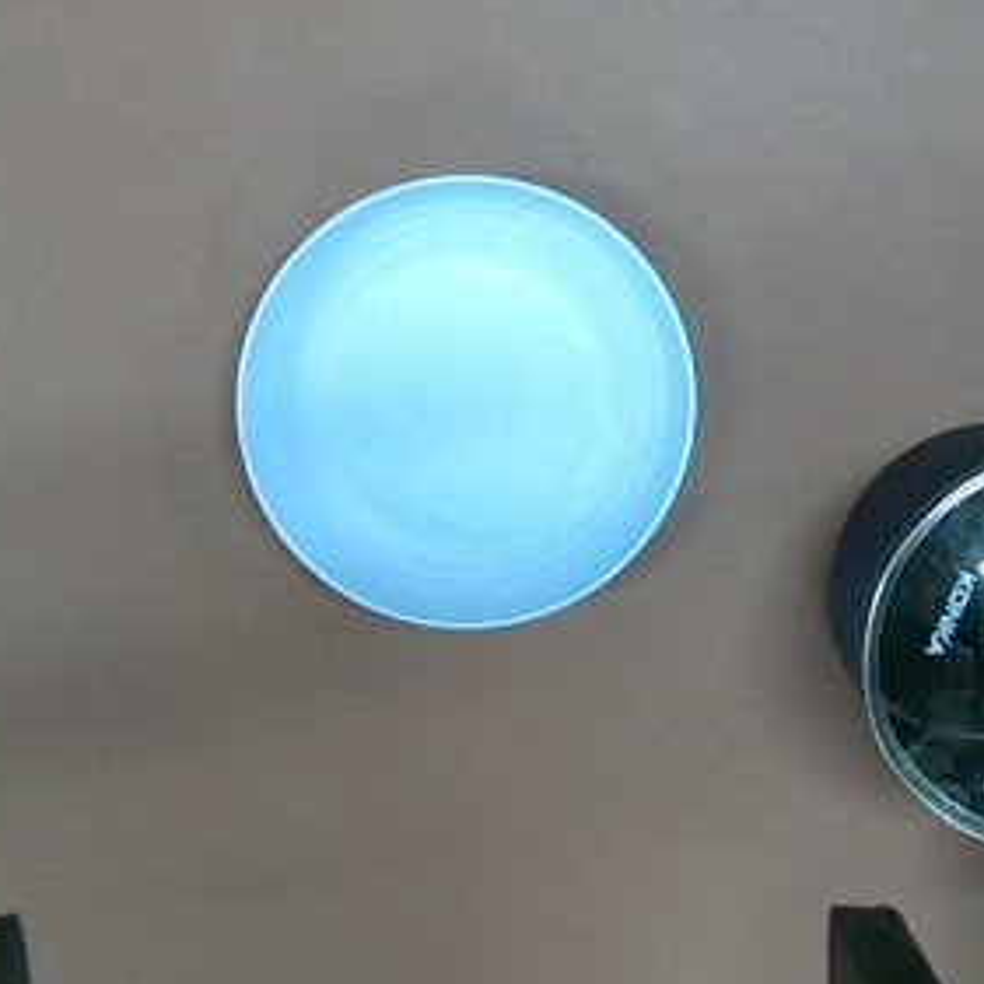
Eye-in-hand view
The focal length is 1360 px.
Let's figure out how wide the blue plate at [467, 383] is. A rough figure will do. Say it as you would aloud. twenty centimetres
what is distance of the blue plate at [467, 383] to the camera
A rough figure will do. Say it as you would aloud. sixty-one centimetres
